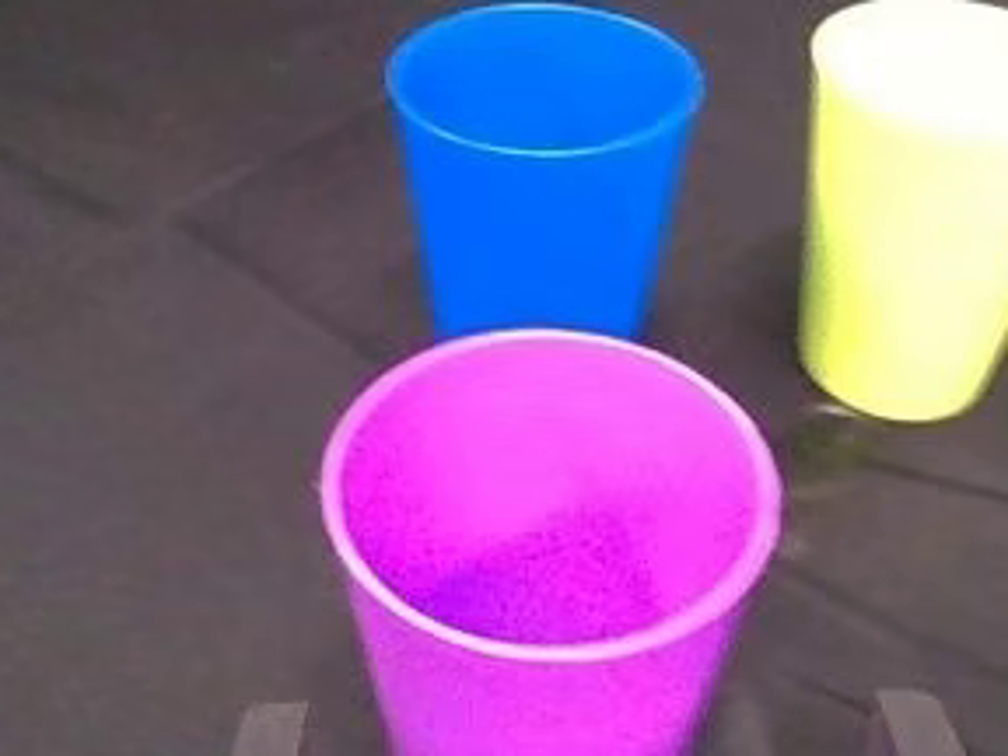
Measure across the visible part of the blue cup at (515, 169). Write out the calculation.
True size ~ 5.8 cm
Endpoints: (402, 167), (682, 172)
Apparent size = sqrt((682 - 402)**2 + (172 - 167)**2) = 280 px
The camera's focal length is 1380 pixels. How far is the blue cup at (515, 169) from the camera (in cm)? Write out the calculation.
Distance from the camera = focal length * true size / apparent size = 1380 * 5.8 / 280 = 28.6 cm
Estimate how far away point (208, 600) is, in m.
0.28
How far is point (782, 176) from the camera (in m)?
0.41
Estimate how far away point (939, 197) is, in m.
0.28
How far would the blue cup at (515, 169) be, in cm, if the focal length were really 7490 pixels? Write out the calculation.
Distance from the camera = focal length * true size / apparent size = 7490 * 5.8 / 280 = 155.2 cm
